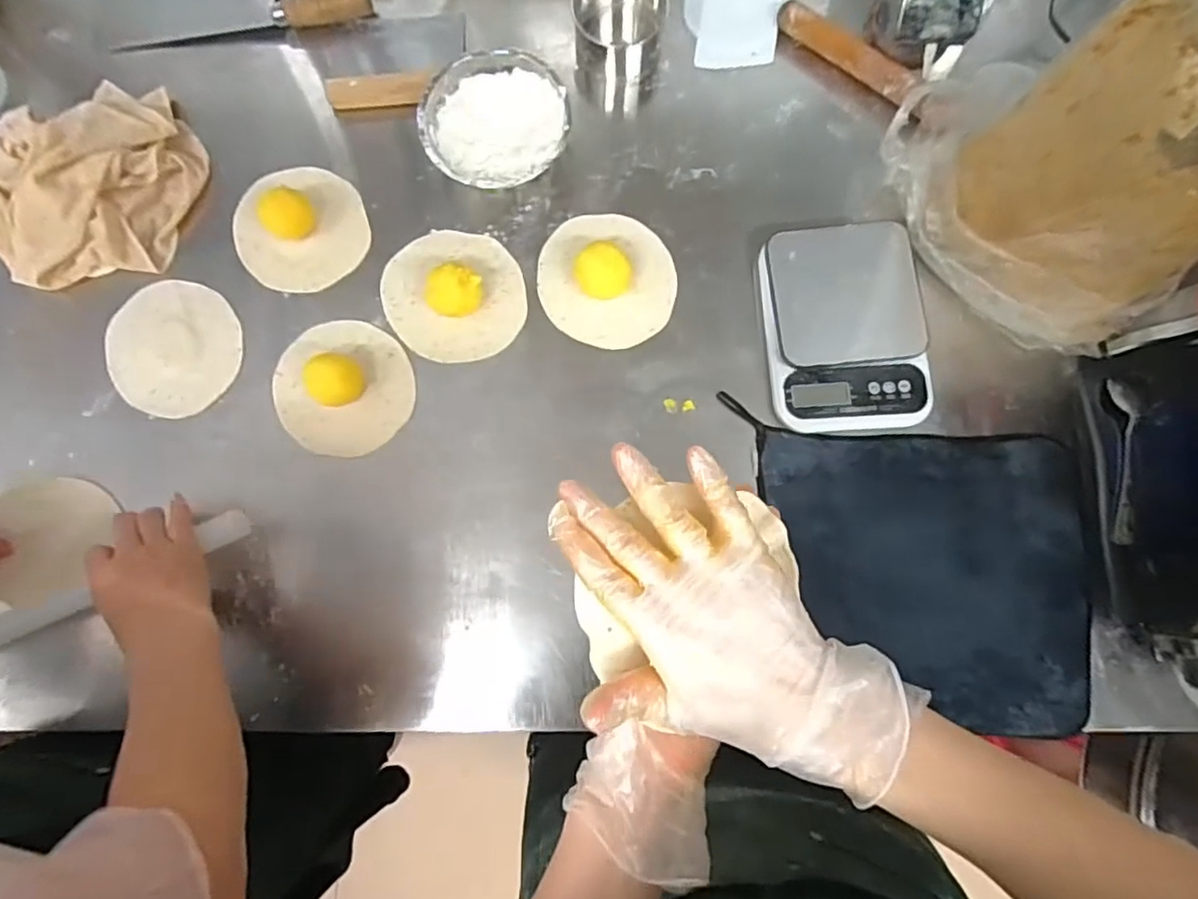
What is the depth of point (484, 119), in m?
0.592
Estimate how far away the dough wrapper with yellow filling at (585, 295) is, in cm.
60.6
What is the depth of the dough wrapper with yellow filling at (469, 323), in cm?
60.3
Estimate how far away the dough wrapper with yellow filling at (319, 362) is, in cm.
58.9
